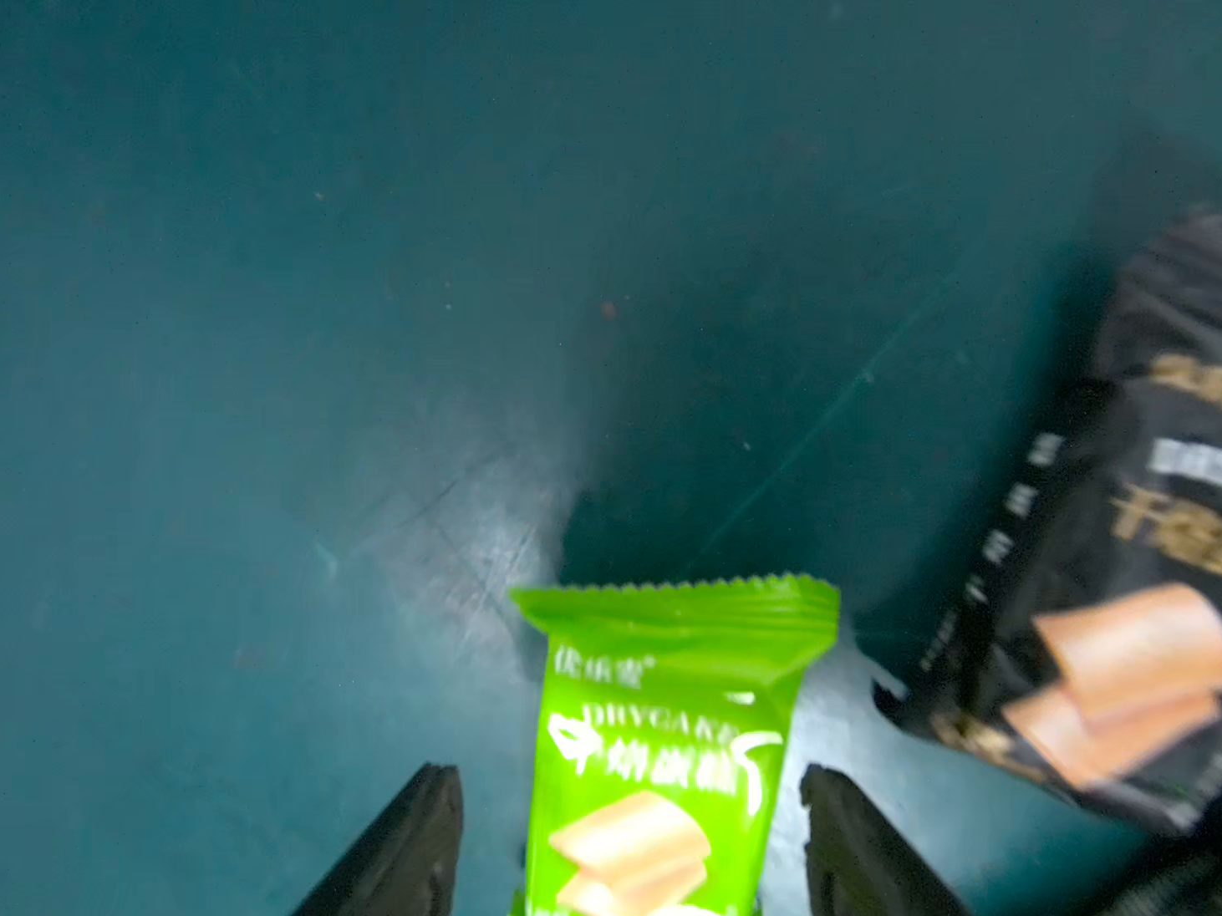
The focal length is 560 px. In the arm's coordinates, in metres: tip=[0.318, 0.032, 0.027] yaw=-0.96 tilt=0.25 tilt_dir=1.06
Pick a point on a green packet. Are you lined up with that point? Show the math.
Green packet: at (670, 659)
Going straight down, the gripper lands at: (637, 794)
Gap right in the picture ~ 0.005 m
Gap up in the picture ~ 0.025 m
Picture right, in the arm's axes = (cos(yaw), sin(yaw)) = (cos(-0.96), sin(-0.96)) = (0.574, -0.819)
Picture up, in the arm's axes = (-sin(yaw), cos(yaw)) = (0.819, 0.574)
Move = gap right * picture right + gap up * picture up = 0.005 * (0.574, -0.819) + 0.025 * (0.819, 0.574) = (0.023, 0.010) m
New position = tip + move = (0.318, 0.032) + (0.023, 0.010) = (0.341, 0.042) m
Distance to move = sqrt(0.023**2 + 0.010**2) = 0.025 m
Lined up (within 0.02 m)? 0.025 >= 0.02, so no
